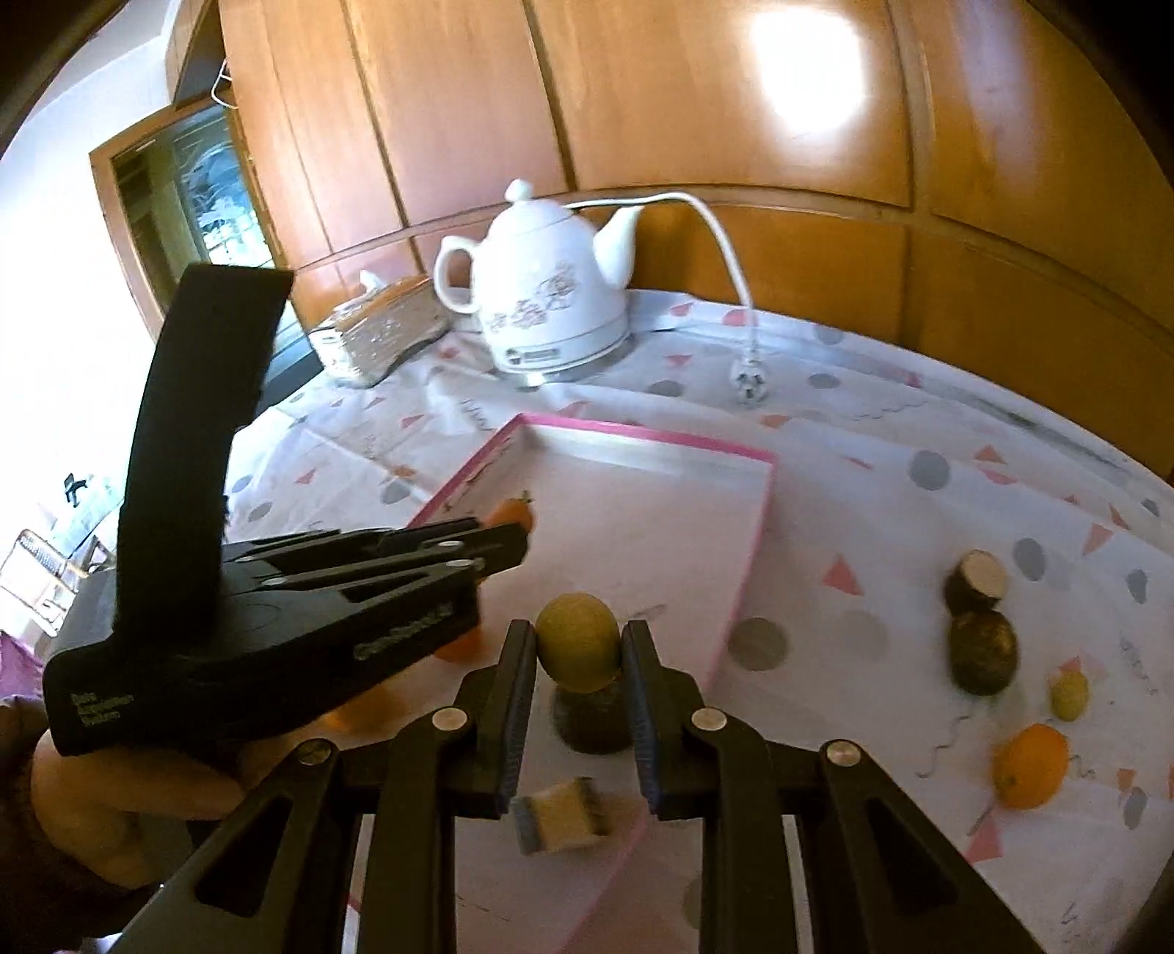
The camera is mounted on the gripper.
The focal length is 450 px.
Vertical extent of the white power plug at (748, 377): 0.101 meters
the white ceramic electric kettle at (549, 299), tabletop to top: 0.156 meters
